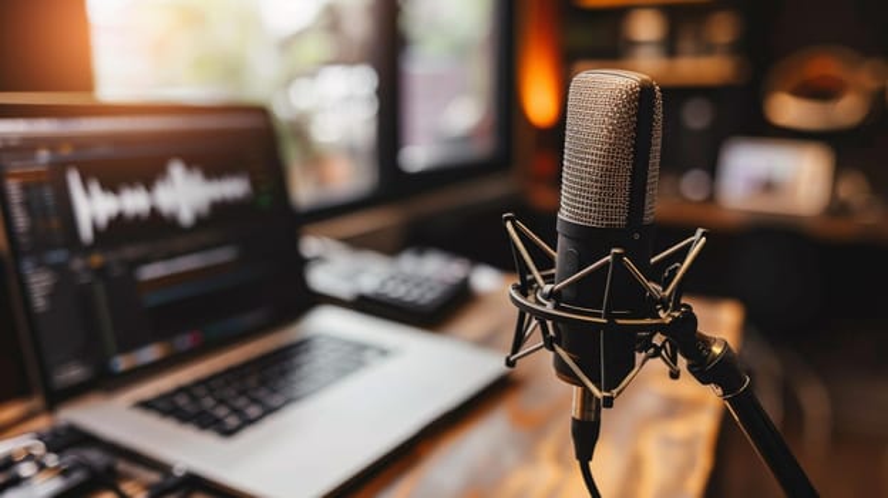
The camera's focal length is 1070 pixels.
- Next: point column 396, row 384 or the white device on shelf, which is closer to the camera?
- Point column 396, row 384 is closer to the camera.
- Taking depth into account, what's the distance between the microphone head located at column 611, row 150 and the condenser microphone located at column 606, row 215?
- About 3.6 centimeters, straight-line.
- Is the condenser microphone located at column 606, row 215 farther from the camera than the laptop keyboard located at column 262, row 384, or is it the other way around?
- The laptop keyboard, I'd say.
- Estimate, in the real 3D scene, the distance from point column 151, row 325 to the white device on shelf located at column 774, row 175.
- About 189.0 centimeters, straight-line.
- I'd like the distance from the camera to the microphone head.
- It's roughly 58.8 centimeters from the lens.
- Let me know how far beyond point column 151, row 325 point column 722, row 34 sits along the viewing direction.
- About 178.4 centimeters.
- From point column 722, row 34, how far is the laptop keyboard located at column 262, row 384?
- Close to 210.3 centimeters.
